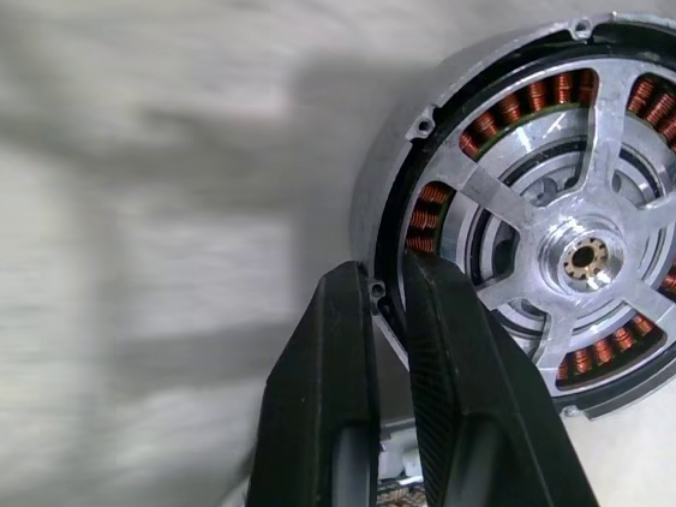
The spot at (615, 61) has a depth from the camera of 3.6 inches.
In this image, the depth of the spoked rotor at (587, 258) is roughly 4.1 inches.
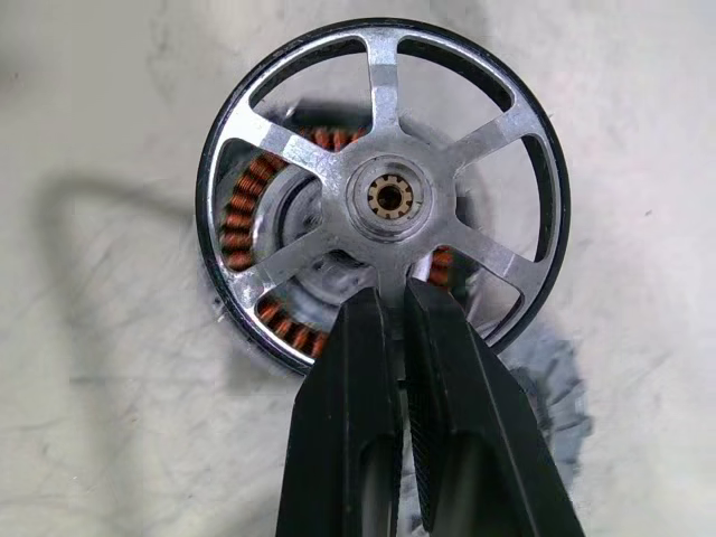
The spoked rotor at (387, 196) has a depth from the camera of 3.9 inches.
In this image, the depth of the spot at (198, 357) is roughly 5.4 inches.
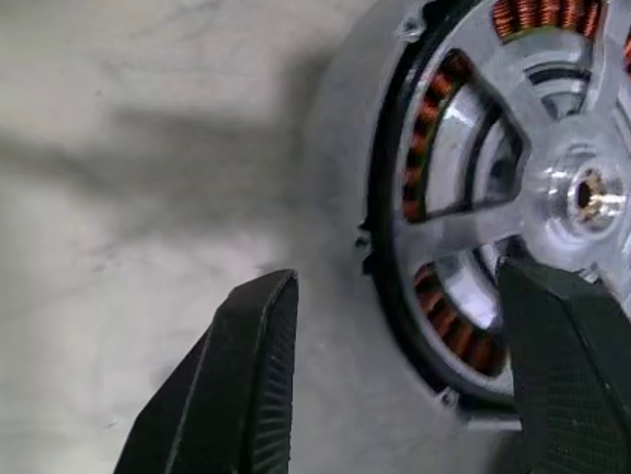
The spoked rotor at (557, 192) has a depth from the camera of 4.5 inches.
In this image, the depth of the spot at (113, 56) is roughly 4.0 inches.
